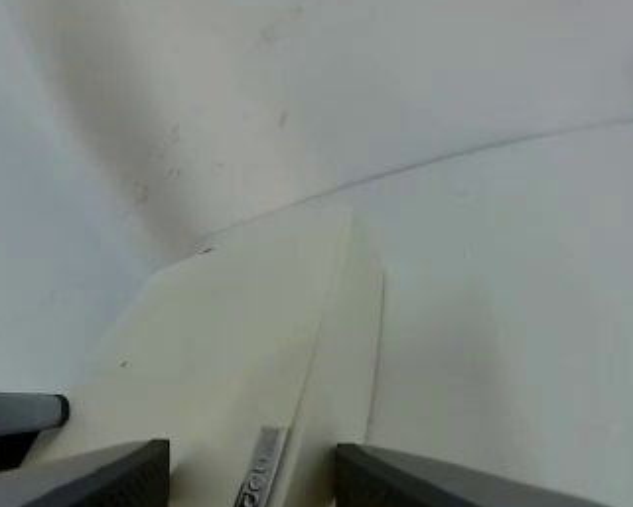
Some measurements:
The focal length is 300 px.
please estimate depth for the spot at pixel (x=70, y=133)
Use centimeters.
Roughly 45.7 cm.

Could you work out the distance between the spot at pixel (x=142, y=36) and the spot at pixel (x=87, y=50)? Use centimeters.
Somewhere around 12.2 cm.

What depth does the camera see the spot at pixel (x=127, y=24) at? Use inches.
11.3 in.

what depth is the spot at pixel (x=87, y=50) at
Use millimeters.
Somewhere near 321 mm.

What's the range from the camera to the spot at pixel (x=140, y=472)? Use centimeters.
Maybe 6.1 cm.

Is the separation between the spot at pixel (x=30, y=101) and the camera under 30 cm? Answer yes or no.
No.

